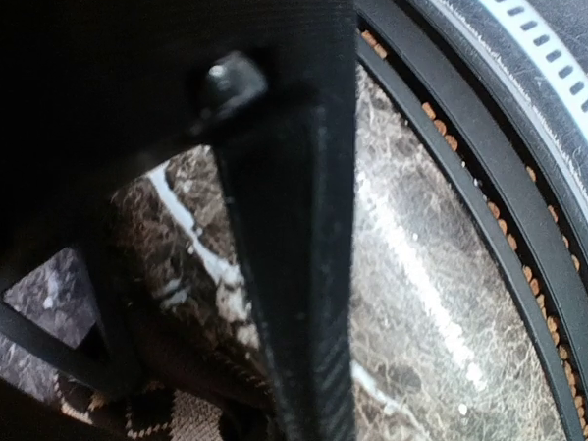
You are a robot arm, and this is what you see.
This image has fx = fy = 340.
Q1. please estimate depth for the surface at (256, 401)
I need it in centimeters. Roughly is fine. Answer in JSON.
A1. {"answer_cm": 10}

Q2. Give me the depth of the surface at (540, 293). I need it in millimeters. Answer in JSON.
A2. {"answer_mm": 123}

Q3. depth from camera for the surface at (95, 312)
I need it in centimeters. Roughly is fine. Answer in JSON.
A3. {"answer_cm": 11}

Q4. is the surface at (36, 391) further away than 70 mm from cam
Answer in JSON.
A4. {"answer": true}

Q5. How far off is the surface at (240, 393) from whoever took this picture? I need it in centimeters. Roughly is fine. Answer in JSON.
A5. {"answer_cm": 10}

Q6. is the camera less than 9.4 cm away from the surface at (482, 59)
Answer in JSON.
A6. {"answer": false}

